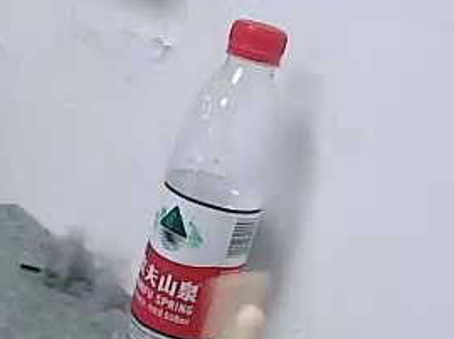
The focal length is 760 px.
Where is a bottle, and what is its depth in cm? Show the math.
Pixel: (212, 217)
Endpoints: (161, 189), (260, 216)
Size in the image = √((260 - 161)² + (216 - 189)²) = 103 px
Physical size ≈ 5.8 cm
Depth = focal length · physical size / size in the image = 760 · 5.8 / 103 = 42.8 cm
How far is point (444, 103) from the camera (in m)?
0.386
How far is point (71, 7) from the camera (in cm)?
56.2
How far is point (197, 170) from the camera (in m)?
0.419
